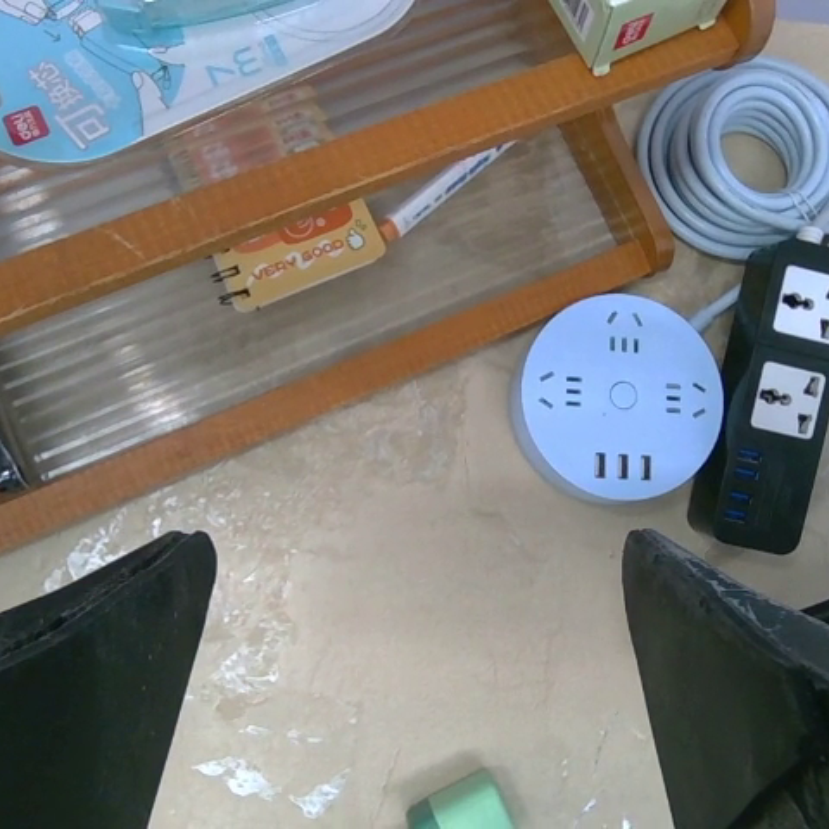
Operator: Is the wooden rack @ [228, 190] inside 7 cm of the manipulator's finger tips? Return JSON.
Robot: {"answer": false}
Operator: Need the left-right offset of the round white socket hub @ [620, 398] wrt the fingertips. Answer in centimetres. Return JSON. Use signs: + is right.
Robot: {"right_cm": 9.4}
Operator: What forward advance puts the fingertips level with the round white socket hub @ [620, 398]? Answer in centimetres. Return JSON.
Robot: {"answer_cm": 18.5}
